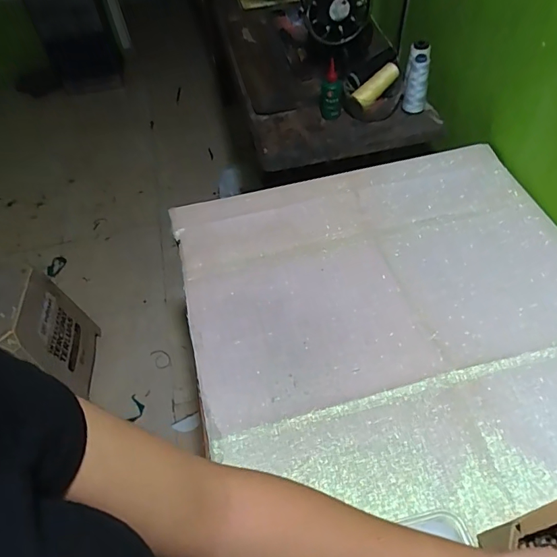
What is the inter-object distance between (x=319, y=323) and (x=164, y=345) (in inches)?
39.91

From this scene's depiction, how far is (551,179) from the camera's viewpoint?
0.748 metres

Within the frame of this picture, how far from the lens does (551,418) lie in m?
0.557

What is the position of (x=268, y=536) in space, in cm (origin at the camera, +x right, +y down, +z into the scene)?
(-0.7, 17.9, 31.5)

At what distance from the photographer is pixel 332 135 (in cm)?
96.5

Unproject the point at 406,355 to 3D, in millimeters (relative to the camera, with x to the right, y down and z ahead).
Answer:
(174, 105, 620)

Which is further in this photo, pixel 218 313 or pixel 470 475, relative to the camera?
pixel 218 313

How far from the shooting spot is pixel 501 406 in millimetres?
571

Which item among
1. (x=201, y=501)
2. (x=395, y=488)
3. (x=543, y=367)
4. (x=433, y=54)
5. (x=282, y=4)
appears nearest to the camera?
(x=201, y=501)

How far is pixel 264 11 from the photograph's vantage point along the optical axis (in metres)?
1.451

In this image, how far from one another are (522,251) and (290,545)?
59.1 centimetres

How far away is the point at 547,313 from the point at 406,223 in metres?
0.254

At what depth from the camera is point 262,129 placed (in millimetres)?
1010

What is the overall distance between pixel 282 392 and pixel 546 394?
33.6cm

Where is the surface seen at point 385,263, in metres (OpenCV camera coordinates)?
(0.170, -0.024, 0.723)

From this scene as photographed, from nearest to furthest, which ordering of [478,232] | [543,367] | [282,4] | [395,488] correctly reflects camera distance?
1. [395,488]
2. [543,367]
3. [478,232]
4. [282,4]

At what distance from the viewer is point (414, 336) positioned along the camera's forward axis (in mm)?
638

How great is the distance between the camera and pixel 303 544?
1.056 feet

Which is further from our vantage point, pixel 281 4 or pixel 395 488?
pixel 281 4

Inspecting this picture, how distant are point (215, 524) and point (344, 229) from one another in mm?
568

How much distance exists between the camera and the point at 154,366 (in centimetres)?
151.1

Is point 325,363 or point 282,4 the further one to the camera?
point 282,4

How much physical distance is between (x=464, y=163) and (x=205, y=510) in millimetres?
770
